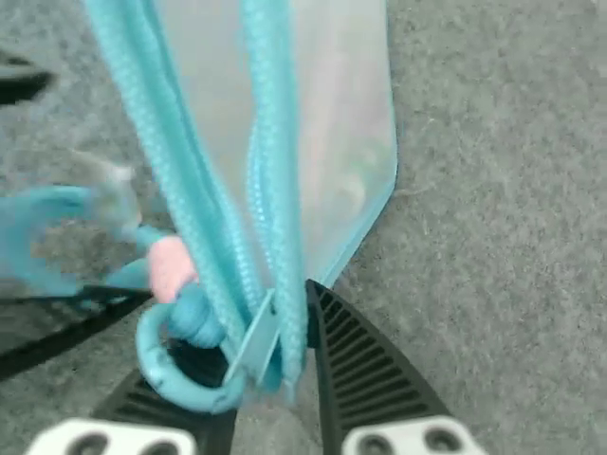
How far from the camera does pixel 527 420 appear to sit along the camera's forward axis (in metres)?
0.269

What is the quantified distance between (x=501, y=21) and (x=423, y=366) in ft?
0.813

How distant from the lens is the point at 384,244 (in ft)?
0.857

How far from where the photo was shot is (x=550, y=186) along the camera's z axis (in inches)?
11.79

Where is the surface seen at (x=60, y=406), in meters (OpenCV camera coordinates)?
(-0.122, 0.086, 0.207)

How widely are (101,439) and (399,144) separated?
23.9cm

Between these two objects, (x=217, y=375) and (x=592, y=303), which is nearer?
(x=217, y=375)

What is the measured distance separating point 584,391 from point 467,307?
0.336 feet

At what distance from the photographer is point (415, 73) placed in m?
0.284

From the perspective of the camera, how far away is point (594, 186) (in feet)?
1.016

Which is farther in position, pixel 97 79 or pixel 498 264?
pixel 498 264

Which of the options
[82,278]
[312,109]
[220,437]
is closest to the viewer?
[220,437]

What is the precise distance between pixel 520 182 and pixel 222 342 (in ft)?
0.851

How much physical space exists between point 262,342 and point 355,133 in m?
0.176

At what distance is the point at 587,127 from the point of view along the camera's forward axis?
1.036ft

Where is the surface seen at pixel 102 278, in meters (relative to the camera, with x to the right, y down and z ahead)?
(-0.107, 0.026, 0.219)

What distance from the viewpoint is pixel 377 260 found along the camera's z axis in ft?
0.849

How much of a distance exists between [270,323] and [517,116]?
267mm

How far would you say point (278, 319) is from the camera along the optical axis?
11.0 centimetres

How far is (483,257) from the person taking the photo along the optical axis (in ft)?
0.911

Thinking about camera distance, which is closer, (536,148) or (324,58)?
(324,58)

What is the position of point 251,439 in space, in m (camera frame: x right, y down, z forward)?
(-0.032, 0.111, 0.226)

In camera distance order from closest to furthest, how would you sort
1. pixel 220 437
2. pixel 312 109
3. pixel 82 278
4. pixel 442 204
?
pixel 220 437, pixel 82 278, pixel 312 109, pixel 442 204
